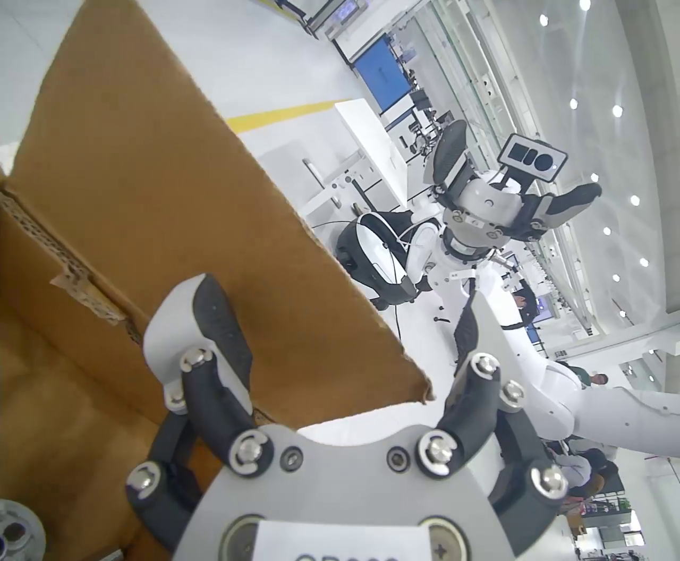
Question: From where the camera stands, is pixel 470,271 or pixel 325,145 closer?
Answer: The nearer one is pixel 470,271.

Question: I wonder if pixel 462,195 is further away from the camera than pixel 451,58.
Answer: Nope

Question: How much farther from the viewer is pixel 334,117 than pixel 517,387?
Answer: My estimate is 326 cm.

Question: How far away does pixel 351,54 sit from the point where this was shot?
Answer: It's roughly 547 cm from the lens.

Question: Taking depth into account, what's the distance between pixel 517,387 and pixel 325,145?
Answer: That's roughly 300 cm.

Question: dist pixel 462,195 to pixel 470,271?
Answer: Approximately 11 cm.

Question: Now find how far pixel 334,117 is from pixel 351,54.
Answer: It's about 361 cm.

